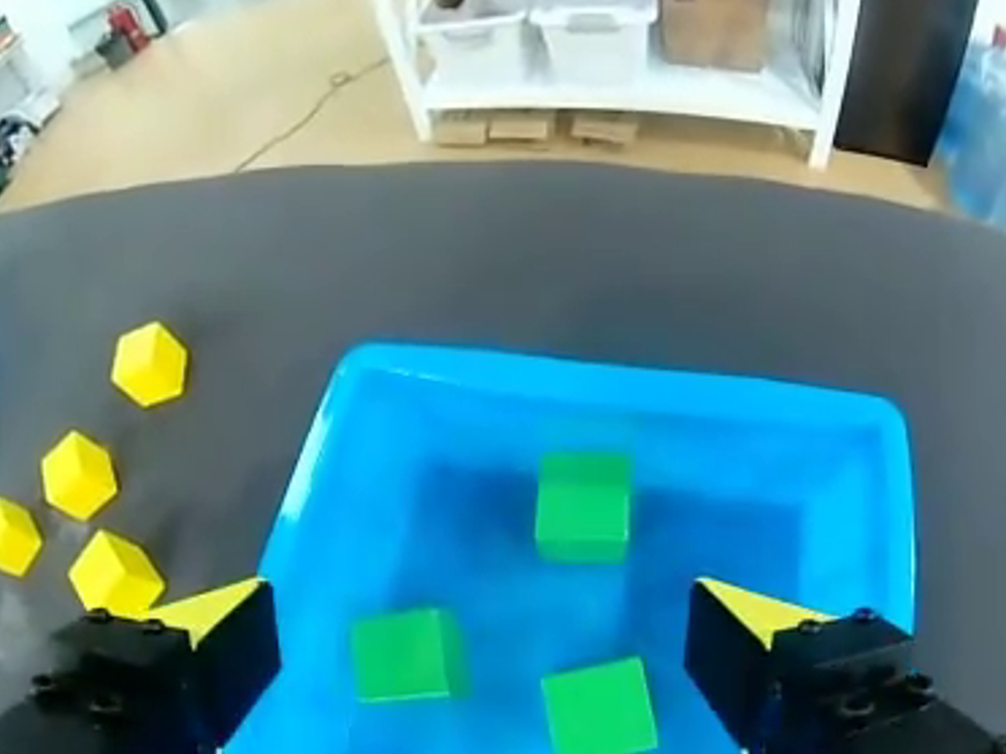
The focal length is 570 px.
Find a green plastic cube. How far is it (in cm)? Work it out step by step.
Position in the image: (582, 487)
Edge pixels: (536, 509), (631, 509)
Span in pixels = 631 − 536 = 95 px
True span ≈ 3.0 cm
Depth = focal length × true span / span in pixels = 570 × 3.0 / 95 = 18.0 cm
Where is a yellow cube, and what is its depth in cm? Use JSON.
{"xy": [150, 366], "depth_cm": 25.5}
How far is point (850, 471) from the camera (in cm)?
14.9
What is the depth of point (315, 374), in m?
0.265
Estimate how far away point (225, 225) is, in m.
0.345
